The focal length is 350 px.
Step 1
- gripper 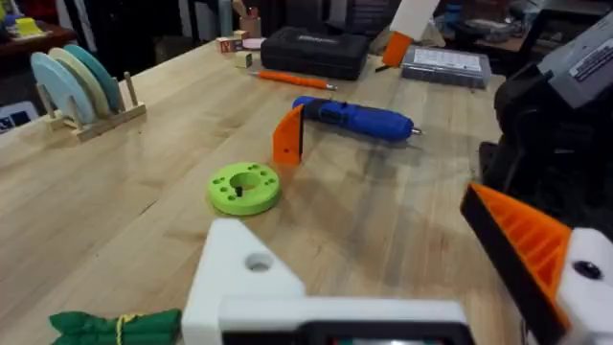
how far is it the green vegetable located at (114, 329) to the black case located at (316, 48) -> Around 68.0 centimeters.
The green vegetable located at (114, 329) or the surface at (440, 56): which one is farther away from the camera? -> The surface at (440, 56).
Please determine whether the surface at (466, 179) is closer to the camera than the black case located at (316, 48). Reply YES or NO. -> YES.
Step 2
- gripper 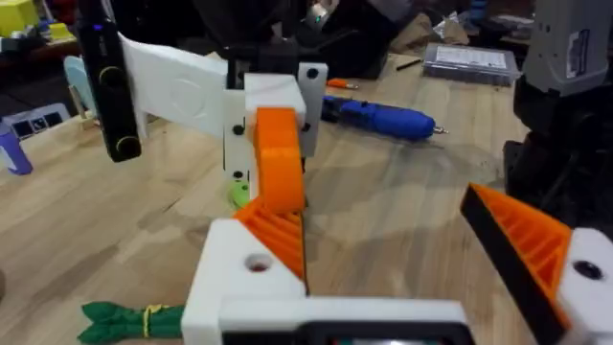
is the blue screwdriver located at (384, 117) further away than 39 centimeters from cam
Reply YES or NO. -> YES.
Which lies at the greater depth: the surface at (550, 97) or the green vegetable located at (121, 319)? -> My answer is the surface at (550, 97).
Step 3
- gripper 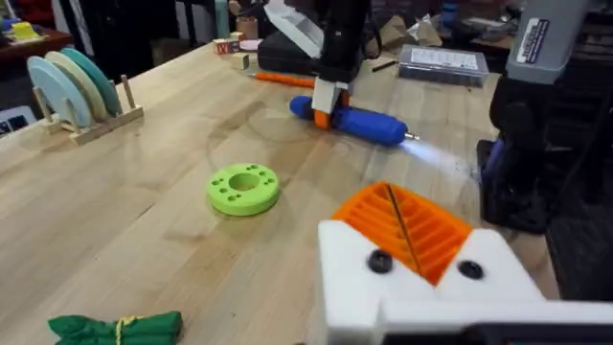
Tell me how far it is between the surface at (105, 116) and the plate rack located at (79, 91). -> That's roughly 5.5 centimeters.
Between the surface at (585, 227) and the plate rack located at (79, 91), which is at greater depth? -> It would be the surface at (585, 227).
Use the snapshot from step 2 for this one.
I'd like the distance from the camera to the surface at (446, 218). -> Maybe 42.1 centimeters.
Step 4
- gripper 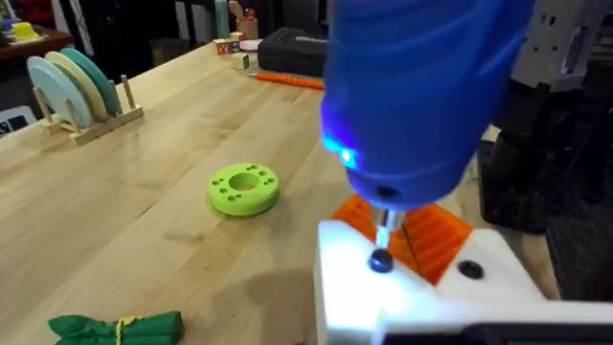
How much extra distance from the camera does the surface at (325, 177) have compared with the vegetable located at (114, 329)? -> My estimate is 20.6 centimeters.
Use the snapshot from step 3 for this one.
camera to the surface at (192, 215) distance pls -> Depth: 41.4 centimeters.
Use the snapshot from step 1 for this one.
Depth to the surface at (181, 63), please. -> Estimated at 83.0 centimeters.
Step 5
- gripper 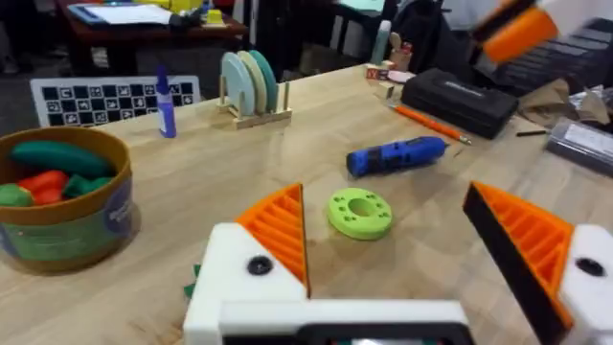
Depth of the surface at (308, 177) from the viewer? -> Approximately 55.0 centimeters.
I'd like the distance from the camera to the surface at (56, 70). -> About 279.5 centimeters from the camera.
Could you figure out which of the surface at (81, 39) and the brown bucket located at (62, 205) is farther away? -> The surface at (81, 39) is the farther one.
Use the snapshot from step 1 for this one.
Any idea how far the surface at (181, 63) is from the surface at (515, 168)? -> Roughly 73.1 centimeters.
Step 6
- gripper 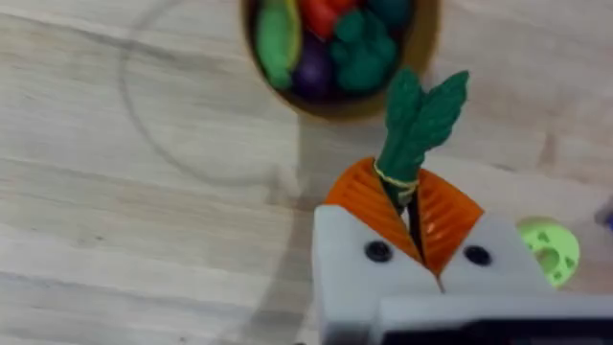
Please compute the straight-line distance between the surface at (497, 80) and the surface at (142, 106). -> My estimate is 36.5 centimeters.
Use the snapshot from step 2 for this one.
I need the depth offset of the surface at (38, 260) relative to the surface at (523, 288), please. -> Estimated 23.8 centimeters.
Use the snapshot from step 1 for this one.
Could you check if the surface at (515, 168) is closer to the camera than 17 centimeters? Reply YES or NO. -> NO.
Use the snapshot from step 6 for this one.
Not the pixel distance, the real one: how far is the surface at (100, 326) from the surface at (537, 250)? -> About 50.9 centimeters.
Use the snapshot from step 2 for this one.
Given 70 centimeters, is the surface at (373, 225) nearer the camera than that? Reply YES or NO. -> YES.
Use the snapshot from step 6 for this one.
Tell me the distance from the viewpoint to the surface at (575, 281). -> It's 41.1 centimeters away.
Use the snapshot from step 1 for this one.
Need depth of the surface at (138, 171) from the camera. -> Its depth is about 47.8 centimeters.
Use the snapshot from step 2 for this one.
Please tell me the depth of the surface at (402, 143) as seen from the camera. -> Depth: 56.0 centimeters.
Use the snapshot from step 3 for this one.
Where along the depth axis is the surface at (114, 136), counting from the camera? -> The surface at (114, 136) sits about 55.3 centimeters away.
